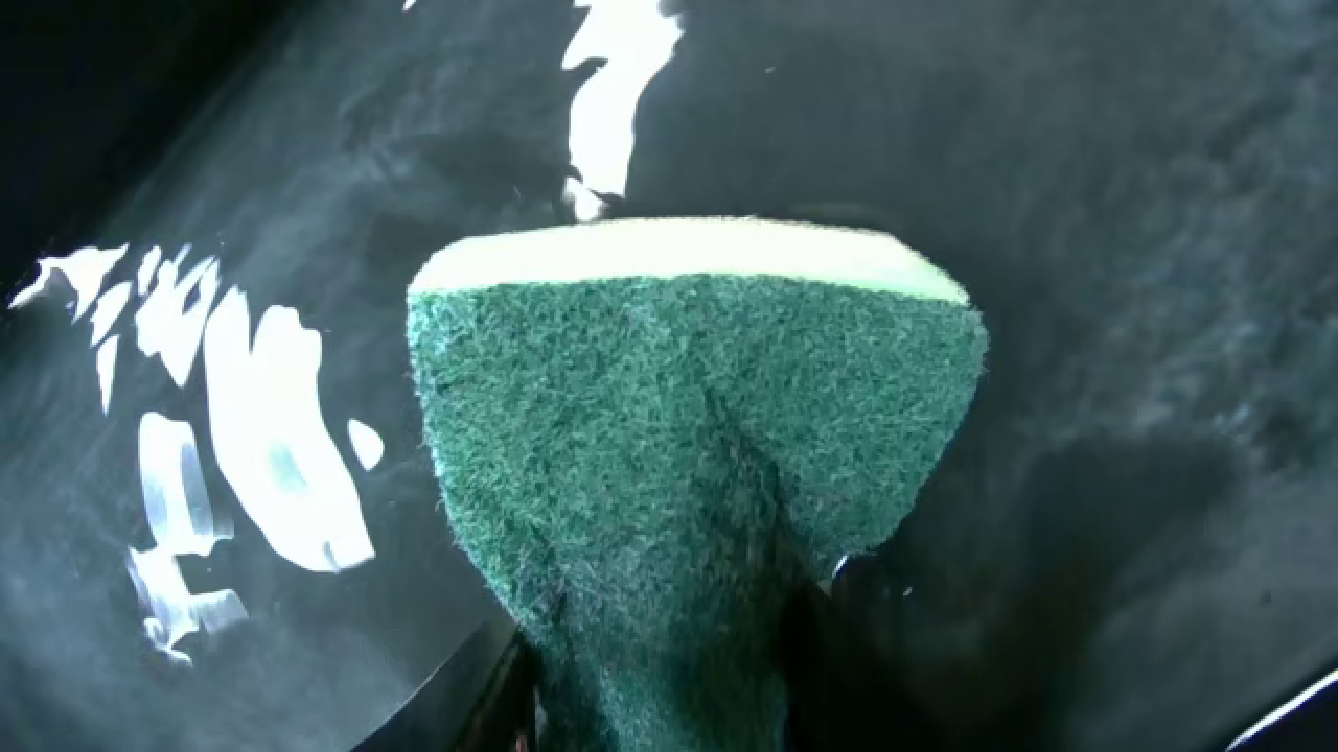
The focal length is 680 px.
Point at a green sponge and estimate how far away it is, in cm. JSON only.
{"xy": [695, 377], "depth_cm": 6.6}
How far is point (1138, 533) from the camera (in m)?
0.09
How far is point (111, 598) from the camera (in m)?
0.11
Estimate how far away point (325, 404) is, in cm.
10.1
